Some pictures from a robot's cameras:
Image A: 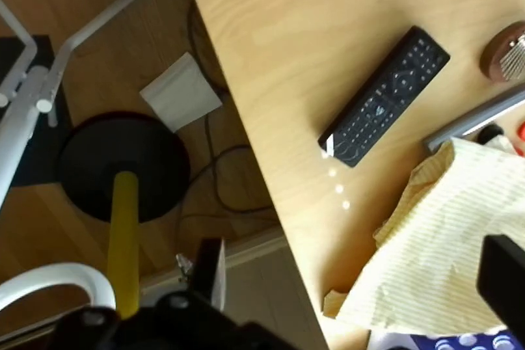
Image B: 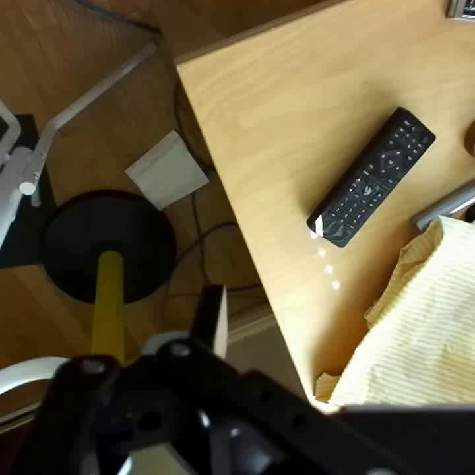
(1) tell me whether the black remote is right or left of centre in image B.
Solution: right
